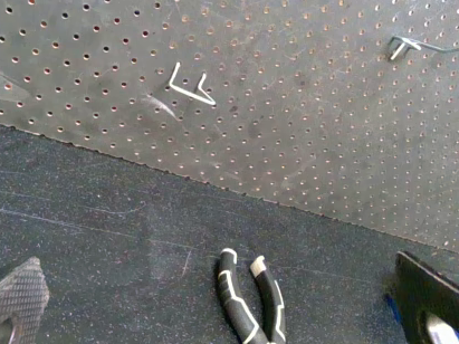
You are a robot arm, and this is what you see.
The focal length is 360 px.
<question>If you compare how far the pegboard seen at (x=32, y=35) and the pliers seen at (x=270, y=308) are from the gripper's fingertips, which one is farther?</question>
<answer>the pegboard</answer>
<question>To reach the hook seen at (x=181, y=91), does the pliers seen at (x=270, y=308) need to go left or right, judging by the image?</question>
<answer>left</answer>
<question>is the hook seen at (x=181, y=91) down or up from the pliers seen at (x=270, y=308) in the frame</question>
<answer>up</answer>
